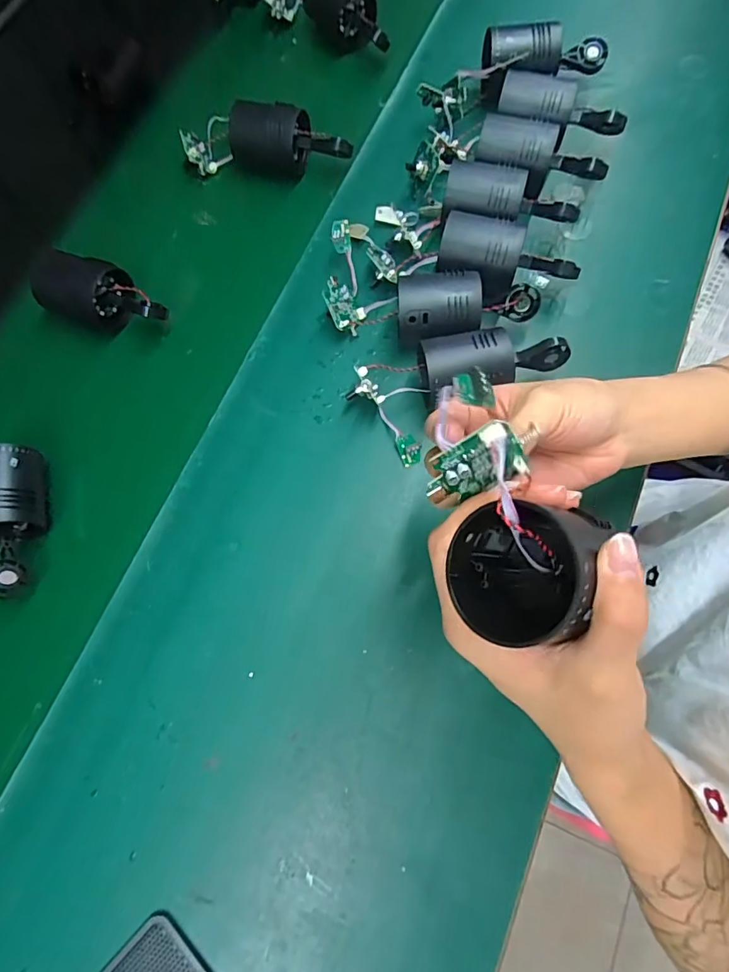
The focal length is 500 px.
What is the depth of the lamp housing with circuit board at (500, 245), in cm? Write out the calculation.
Edges: (438, 258), (580, 269)
Real span: about 12.2 cm
Span in the image = sqrt((580 - 438)^2 + (269 - 258)^2) = 142 px
Depth = focal length * real span / span in the image = 500 * 12.2 / 142 = 43.0 cm
